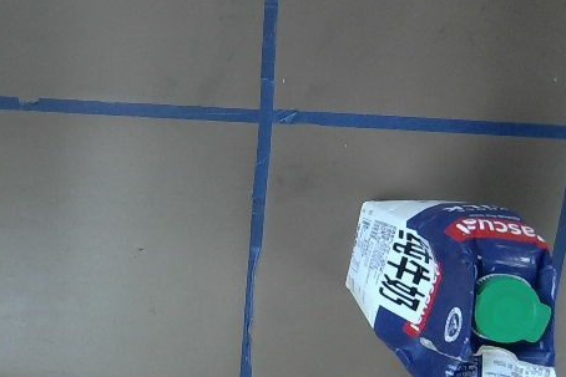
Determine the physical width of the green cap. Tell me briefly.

For the green cap, the width is 0.034 meters.

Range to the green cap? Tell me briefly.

The depth of the green cap is 0.269 meters.

